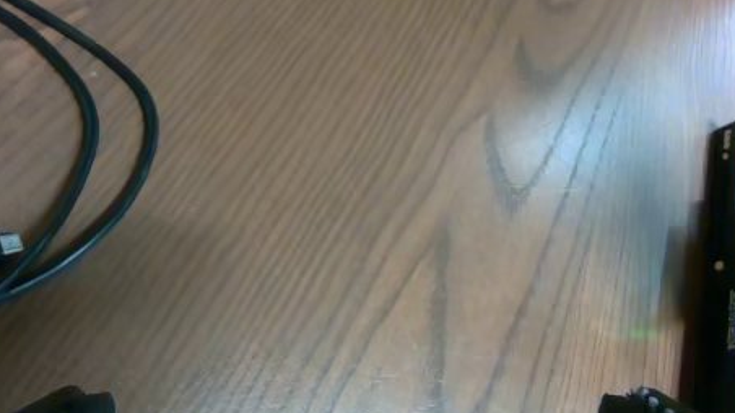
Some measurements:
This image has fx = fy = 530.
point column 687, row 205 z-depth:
16 inches
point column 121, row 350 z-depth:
7 inches
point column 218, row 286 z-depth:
8 inches
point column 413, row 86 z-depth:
11 inches
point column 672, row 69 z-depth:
18 inches
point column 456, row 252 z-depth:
10 inches
